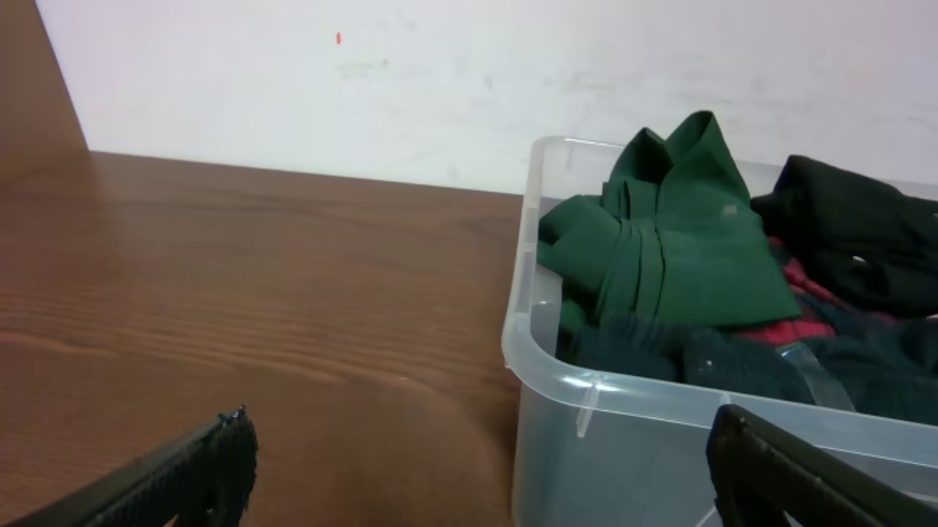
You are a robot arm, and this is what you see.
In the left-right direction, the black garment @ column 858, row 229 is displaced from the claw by 0.230 m to the right.
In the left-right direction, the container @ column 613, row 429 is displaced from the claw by 0.053 m to the right.
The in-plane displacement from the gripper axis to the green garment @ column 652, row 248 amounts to 0.098 m to the right and 0.033 m down.
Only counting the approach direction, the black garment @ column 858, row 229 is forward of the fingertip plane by 0.191 m.
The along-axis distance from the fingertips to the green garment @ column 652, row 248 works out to 0.165 m.
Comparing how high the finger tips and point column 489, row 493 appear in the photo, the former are higher.
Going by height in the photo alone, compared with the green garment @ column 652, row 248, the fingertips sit lower.
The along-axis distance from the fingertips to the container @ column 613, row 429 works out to 0.061 m.
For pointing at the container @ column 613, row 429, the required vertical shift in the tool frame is down.
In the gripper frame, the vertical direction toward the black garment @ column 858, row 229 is down.
